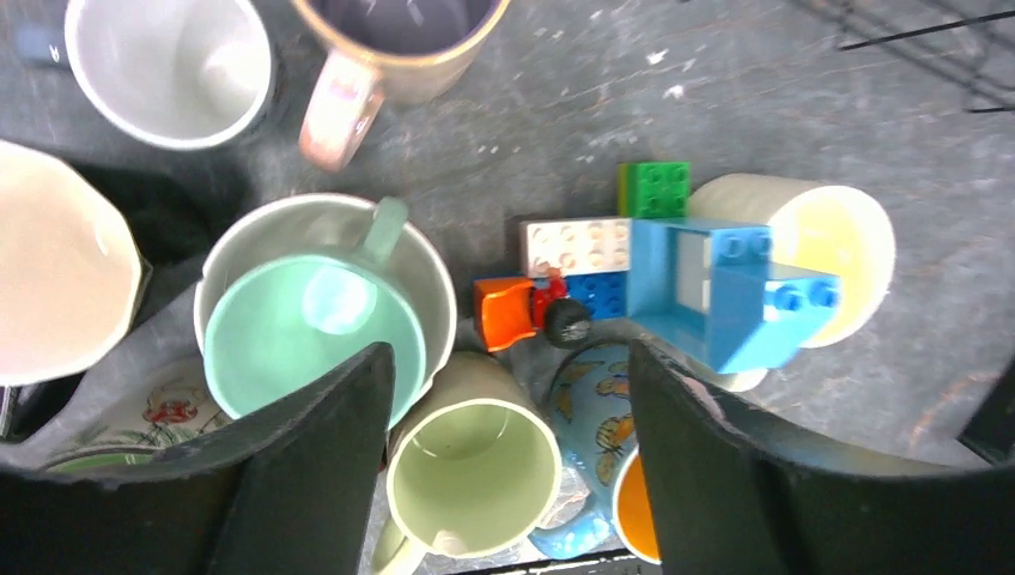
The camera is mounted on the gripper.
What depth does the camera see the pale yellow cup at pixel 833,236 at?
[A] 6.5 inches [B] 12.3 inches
[B] 12.3 inches
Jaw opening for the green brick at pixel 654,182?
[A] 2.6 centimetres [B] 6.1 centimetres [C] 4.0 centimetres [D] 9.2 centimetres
[C] 4.0 centimetres
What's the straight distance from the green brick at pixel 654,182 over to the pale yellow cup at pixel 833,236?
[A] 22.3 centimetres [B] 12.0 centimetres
[B] 12.0 centimetres
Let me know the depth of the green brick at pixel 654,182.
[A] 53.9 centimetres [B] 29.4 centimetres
[B] 29.4 centimetres
